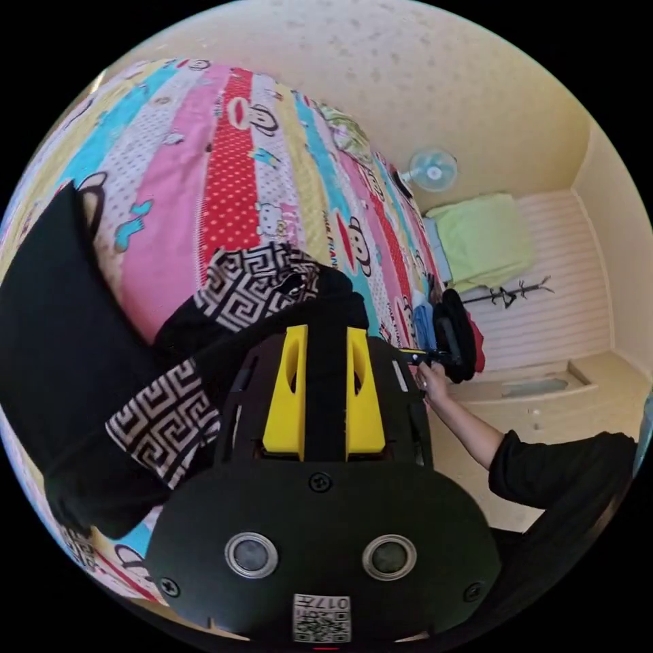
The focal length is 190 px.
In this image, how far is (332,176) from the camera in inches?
17.93

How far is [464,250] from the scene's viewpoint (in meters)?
1.550

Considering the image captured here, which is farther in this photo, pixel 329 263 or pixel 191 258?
pixel 329 263

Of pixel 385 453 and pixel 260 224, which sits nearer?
pixel 385 453

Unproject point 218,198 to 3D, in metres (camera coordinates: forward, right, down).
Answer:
(0.225, -0.173, -0.210)

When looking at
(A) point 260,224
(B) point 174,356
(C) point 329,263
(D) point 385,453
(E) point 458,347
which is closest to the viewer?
(D) point 385,453

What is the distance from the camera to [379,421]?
69 millimetres

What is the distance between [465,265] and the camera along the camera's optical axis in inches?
62.10

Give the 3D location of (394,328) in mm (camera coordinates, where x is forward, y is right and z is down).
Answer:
(563, 199, -13)

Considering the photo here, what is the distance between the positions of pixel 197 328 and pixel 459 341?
2.350 feet

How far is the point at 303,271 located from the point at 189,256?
0.169 meters

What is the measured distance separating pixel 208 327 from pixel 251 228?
173 mm

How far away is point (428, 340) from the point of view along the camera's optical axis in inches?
24.76

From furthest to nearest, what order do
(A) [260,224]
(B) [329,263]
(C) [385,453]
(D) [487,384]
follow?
(D) [487,384]
(B) [329,263]
(A) [260,224]
(C) [385,453]

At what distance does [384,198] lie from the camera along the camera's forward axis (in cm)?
72.2

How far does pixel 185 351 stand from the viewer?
0.577 feet

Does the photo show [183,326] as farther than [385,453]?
Yes

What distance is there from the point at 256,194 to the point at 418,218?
1183 millimetres

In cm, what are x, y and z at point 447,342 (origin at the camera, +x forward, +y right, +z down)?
(60.1, 41.8, 3.2)

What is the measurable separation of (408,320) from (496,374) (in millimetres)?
2199

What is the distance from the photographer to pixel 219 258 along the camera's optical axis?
0.211 metres

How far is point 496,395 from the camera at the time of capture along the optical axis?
1408 millimetres

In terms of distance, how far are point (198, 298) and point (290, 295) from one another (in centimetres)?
12.7
